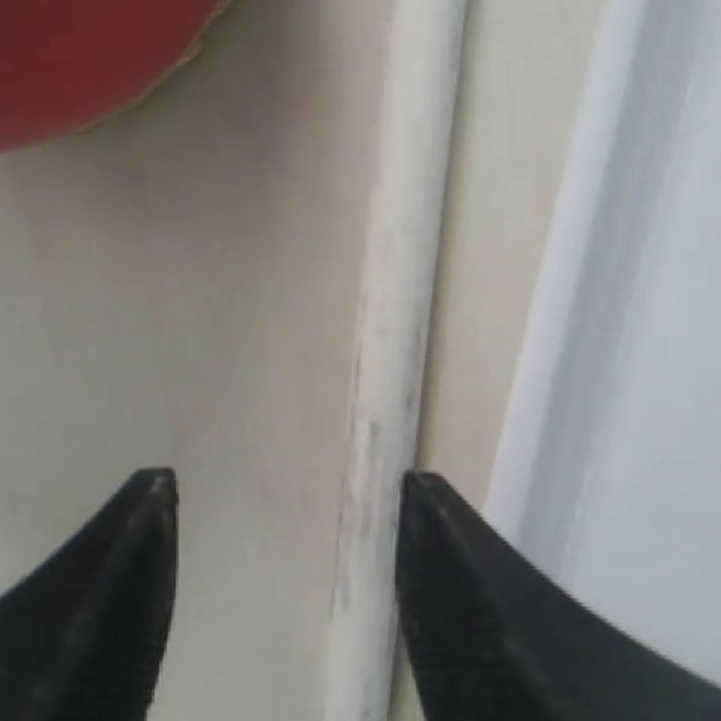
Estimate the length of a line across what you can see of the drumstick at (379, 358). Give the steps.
Real span ≈ 1.4 cm
Edge pixels: (356, 356), (423, 363)
Span in the image = √((423 - 356)² + (363 - 356)²) = 67 px
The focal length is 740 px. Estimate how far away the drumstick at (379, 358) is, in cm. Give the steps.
Distance from the camera = focal length × real span / span in the image = 740 × 1.4 / 67 = 15.5 cm
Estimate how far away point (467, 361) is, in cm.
14.8
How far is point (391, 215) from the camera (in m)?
0.151
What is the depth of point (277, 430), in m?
0.165
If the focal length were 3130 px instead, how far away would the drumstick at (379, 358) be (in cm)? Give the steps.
Distance from the camera = focal length × real span / span in the image = 3130 × 1.4 / 67 = 65.4 cm
